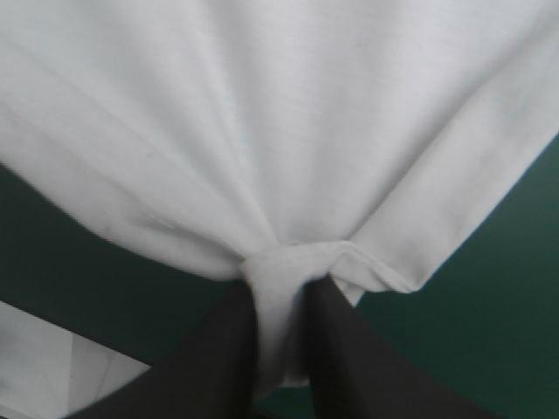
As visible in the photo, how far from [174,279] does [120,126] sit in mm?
66

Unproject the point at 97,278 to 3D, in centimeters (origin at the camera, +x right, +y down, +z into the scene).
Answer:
(-7.1, 3.5, 17.0)

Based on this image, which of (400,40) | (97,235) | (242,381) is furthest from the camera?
(97,235)

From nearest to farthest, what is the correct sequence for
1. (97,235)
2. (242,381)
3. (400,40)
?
1. (242,381)
2. (400,40)
3. (97,235)

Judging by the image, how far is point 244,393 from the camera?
0.088m

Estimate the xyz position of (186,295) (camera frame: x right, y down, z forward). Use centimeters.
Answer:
(-3.6, 4.2, 16.9)

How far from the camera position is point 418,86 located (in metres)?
0.123

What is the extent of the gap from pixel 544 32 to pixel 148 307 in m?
0.164

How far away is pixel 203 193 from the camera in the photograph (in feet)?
0.430

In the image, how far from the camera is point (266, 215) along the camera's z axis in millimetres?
132

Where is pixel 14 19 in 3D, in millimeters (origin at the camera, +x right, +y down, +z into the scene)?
(-76, -49, 126)

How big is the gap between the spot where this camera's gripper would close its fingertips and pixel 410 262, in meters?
0.043

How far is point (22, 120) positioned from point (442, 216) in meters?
0.128

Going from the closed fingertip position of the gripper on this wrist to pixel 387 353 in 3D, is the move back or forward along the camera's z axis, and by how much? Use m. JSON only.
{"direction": "back", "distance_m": 0.043}

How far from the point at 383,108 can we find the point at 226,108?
0.150 feet

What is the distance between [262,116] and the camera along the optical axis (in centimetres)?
12.7

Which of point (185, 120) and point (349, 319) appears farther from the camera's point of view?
point (185, 120)

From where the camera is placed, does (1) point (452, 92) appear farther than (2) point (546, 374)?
No

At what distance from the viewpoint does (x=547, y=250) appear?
5.80 inches

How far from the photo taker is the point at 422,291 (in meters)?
0.157

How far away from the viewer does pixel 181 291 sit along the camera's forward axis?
0.554 feet

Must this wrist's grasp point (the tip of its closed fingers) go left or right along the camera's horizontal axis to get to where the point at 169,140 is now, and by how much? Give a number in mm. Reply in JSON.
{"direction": "left", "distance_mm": 35}

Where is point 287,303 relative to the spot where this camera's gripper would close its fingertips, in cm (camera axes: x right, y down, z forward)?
(0.1, -0.4, -1.5)

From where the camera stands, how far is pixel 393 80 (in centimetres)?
12.3

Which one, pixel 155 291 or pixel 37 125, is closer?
pixel 37 125

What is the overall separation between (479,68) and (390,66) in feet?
0.082

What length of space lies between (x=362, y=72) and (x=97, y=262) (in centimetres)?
12.1
